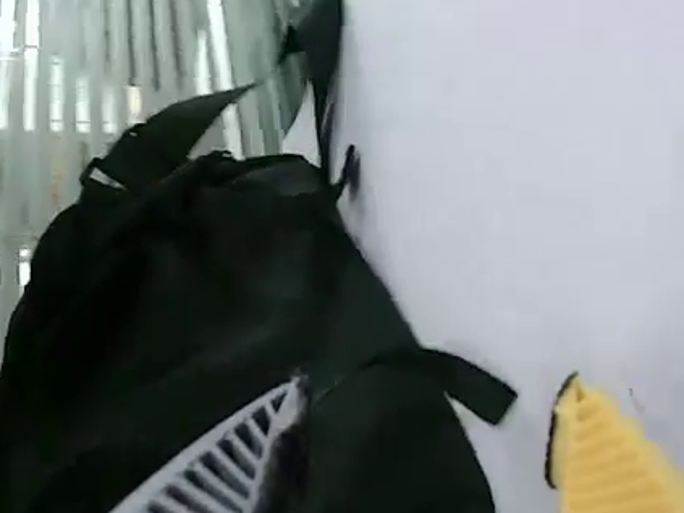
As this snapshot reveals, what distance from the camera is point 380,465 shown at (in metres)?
0.270

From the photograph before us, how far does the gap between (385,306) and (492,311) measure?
0.236ft

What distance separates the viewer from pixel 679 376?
188 mm

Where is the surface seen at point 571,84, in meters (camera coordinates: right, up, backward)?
(0.068, 0.051, -0.218)

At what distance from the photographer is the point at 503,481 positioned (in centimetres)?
25.0

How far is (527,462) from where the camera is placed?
0.784ft

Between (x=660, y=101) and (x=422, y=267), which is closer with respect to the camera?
(x=660, y=101)

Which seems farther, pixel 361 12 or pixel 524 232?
pixel 361 12

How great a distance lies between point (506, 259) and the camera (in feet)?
0.802

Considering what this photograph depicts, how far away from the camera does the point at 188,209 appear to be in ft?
1.312

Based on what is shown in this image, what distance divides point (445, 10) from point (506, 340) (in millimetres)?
122

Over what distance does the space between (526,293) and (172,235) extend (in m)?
0.221

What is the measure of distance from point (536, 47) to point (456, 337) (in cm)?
10.4

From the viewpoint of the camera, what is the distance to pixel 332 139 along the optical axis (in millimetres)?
356

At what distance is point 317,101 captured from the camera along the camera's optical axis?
36.1cm

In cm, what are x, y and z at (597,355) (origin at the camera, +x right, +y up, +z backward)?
(7.4, -2.9, -21.2)
